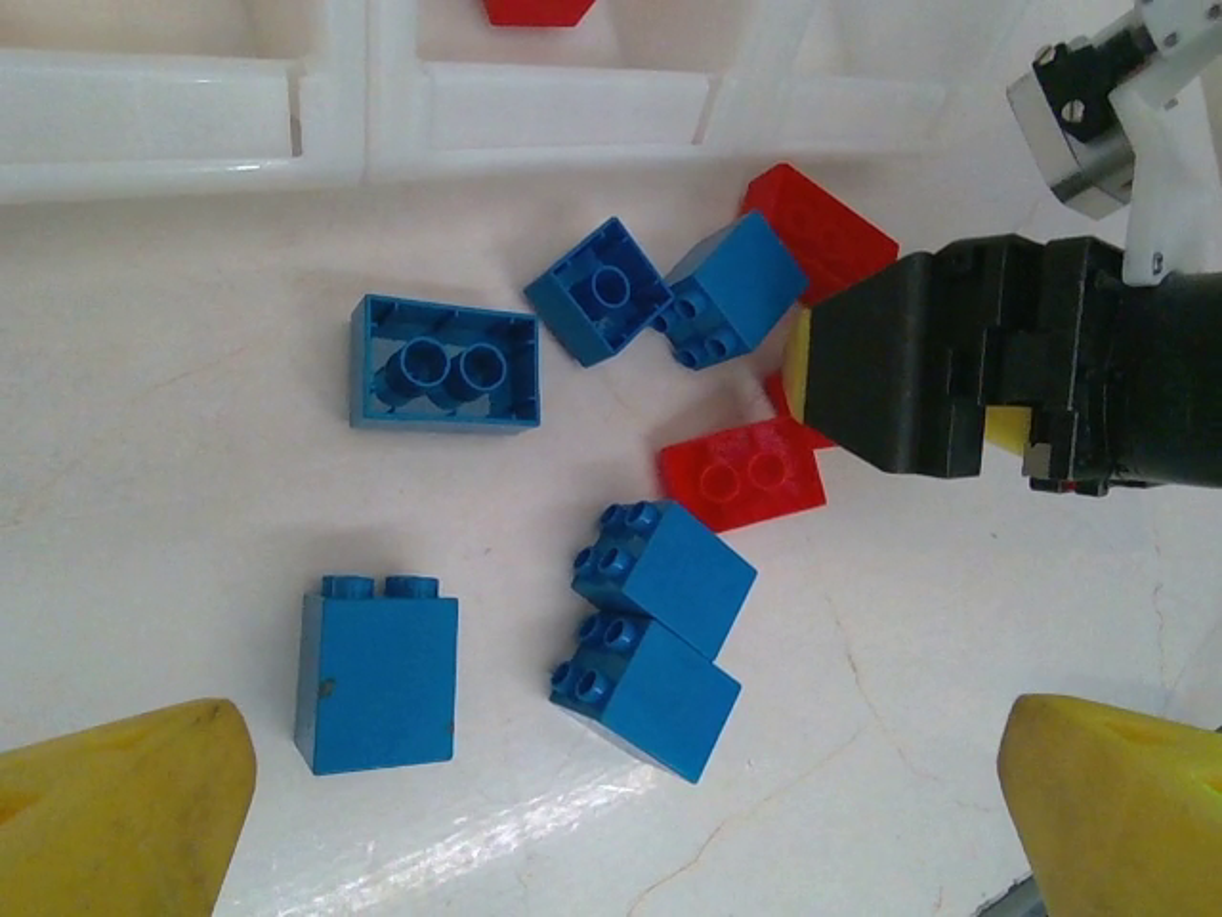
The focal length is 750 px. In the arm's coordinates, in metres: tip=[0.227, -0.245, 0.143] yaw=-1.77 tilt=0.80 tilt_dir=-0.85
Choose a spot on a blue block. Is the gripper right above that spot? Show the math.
Blue block: pixel (379, 654)
Spot straight below the gripper: (404, 665)
Error right in the image ≈ -0.006 m
Error up in the image ≈ 0.003 m
Image right, in the arm's axes = (cos(yaw), sin(yaw)) = (cos(-1.77), sin(-1.77)) = (-0.198, -0.980)
Image up, in the arm's axes = (-sin(yaw), cos(yaw)) = (0.980, -0.198)
Move = error right × image right + error up × image up = -0.006 × (-0.198, -0.980) + 0.003 × (0.980, -0.198) = (0.004, 0.005) m
New position = tip + move = (0.227, -0.245) + (0.004, 0.005) = (0.231, -0.240) m
Length of the move = √(0.004² + 0.005²) = 0.006 m
Lined up (within 0.02 m)? 0.006 < 0.02, so yes
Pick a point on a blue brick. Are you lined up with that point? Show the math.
Blue brick: pixel (655, 564)
Spot straight below the gripper: (404, 665)
Error right in the image ≈ 0.070 m
Error up in the image ≈ 0.023 m
Image right, in the arm's axes = (cos(yaw), sin(yaw)) = (cos(-1.77), sin(-1.77)) = (-0.198, -0.980)
Image up, in the arm's axes = (-sin(yaw), cos(yaw)) = (0.980, -0.198)
Move = error right × image right + error up × image up = 0.070 × (-0.198, -0.980) + 0.023 × (0.980, -0.198) = (0.009, -0.073) m
New position = tip + move = (0.227, -0.245) + (0.009, -0.073) = (0.236, -0.318) m
Length of the move = √(0.009² + (-0.073)²) = 0.074 m
Lined up (within 0.02 m)? 0.074 ≥ 0.02, so no
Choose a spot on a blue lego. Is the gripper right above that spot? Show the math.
Blue lego: pixel (600, 295)
Spot straight below the gripper: (404, 665)
Error right in the image ≈ 0.062 m
Error up in the image ≈ 0.107 m
Image right, in the arm's axes = (cos(yaw), sin(yaw)) = (cos(-1.77), sin(-1.77)) = (-0.198, -0.980)
Image up, in the arm's axes = (-sin(yaw), cos(yaw)) = (0.980, -0.198)
Move = error right × image right + error up × image up = 0.062 × (-0.198, -0.980) + 0.107 × (0.980, -0.198) = (0.093, -0.082) m
New position = tip + move = (0.227, -0.245) + (0.093, -0.082) = (0.320, -0.327) m
Length of the move = √(0.093² + (-0.082)²) = 0.124 m
Lined up (within 0.02 m)? 0.124 ≥ 0.02, so no
